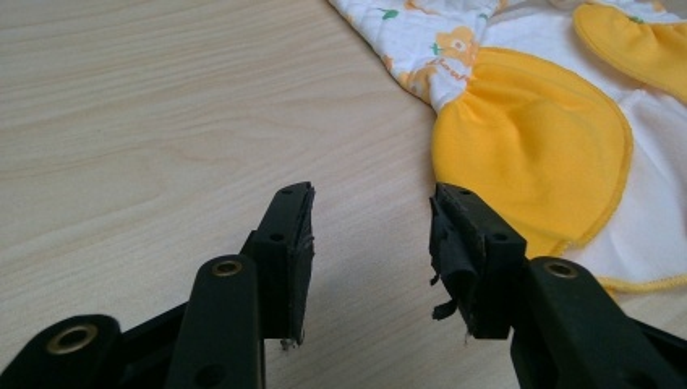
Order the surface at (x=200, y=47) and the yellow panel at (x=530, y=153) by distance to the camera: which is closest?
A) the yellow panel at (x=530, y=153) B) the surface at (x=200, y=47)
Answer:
A)
